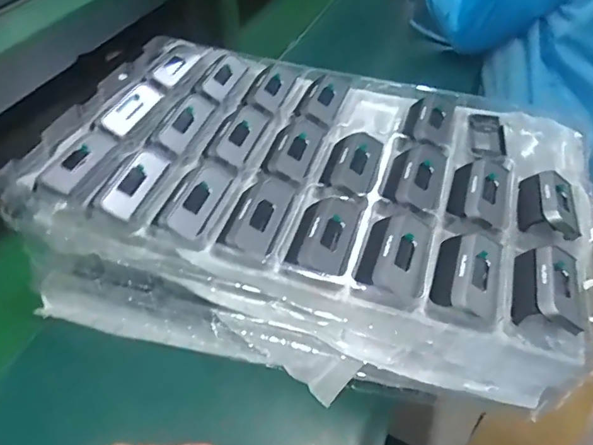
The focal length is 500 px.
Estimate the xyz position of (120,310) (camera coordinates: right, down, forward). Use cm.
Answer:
(-17.6, 8.8, 50.7)

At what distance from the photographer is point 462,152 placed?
49.9 centimetres

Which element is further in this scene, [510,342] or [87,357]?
[87,357]

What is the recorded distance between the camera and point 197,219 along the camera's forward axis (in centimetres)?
41.8

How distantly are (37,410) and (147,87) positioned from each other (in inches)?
13.02

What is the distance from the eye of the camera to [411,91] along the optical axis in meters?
0.56

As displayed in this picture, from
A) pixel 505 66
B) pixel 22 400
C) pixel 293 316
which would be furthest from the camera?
pixel 505 66

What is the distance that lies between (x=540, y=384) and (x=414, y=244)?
14.4 cm

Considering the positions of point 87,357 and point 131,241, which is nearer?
point 131,241

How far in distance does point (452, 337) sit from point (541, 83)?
0.67 metres

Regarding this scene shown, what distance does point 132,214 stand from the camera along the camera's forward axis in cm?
42.4

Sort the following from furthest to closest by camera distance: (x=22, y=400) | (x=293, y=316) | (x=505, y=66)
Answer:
(x=505, y=66)
(x=22, y=400)
(x=293, y=316)

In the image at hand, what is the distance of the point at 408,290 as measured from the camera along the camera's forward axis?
375 mm

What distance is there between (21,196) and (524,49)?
783 mm

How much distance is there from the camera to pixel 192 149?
492 millimetres

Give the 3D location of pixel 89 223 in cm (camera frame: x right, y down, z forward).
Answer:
(-17.8, 0.1, 44.1)

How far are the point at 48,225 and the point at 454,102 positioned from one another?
43.2 centimetres

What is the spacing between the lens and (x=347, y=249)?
15.90 inches

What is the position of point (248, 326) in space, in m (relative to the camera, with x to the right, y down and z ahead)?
(-0.043, 0.094, 0.454)

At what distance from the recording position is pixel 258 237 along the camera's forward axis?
1.335ft

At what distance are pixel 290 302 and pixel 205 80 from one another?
0.912 feet

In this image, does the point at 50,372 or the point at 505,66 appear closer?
the point at 50,372

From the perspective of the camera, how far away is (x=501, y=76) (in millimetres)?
895
